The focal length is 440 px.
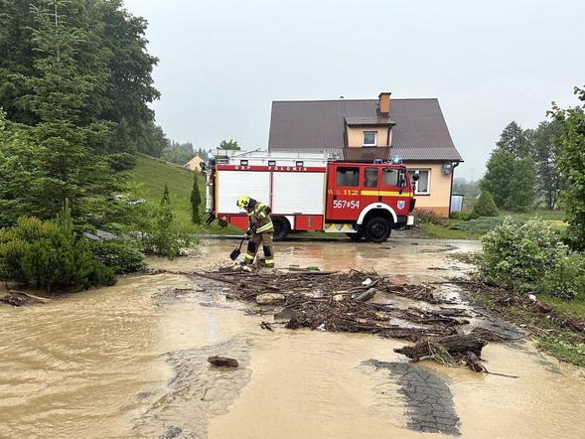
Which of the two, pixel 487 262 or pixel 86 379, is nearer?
pixel 86 379

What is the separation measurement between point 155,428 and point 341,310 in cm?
362

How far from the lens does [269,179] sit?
1460 centimetres

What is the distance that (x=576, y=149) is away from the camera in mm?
9055

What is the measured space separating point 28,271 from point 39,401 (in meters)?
4.00

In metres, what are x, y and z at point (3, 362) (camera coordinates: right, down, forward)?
(-3.00, 1.48, 4.61)

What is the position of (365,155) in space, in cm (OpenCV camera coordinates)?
(409, -356, 2415)

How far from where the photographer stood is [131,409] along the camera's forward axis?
367 cm

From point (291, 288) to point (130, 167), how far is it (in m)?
32.6

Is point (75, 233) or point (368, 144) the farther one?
point (368, 144)

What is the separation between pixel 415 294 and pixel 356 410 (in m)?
4.30

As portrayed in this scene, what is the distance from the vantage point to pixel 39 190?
27.4ft

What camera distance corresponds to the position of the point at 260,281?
837cm

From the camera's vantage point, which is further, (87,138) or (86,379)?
(87,138)

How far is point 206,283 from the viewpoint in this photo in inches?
330

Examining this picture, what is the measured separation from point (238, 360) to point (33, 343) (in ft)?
8.07

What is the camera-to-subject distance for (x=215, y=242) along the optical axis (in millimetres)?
14612

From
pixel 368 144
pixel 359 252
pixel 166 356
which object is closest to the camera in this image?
pixel 166 356

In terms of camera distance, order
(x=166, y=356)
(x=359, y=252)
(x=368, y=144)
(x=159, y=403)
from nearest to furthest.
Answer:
(x=159, y=403) → (x=166, y=356) → (x=359, y=252) → (x=368, y=144)

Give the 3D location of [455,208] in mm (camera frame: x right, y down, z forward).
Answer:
(9562, -670, 25365)

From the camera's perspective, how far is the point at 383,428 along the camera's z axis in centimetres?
340

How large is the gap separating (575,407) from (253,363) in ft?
10.1

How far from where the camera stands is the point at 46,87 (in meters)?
17.8
